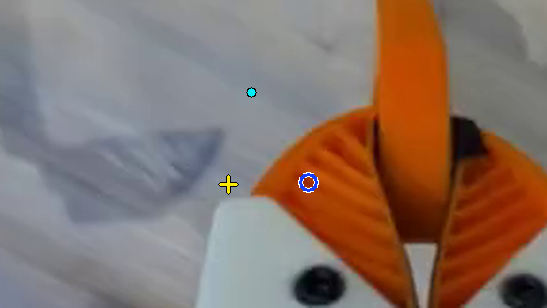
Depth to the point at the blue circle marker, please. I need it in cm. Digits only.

17.2

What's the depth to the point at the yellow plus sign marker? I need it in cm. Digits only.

38.1

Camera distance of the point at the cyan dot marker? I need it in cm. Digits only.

36.3

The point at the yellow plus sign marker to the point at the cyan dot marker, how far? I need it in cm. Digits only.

5.2

